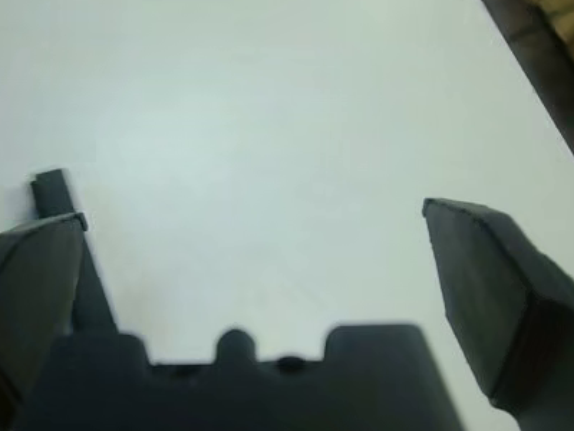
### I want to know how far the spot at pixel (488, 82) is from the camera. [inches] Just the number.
18.3

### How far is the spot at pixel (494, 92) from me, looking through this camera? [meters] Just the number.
0.463

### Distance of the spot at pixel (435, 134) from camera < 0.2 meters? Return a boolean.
False

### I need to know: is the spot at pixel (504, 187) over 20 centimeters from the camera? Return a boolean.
True

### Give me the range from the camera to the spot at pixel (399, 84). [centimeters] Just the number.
39.1

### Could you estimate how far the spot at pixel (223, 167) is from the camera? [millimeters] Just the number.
268

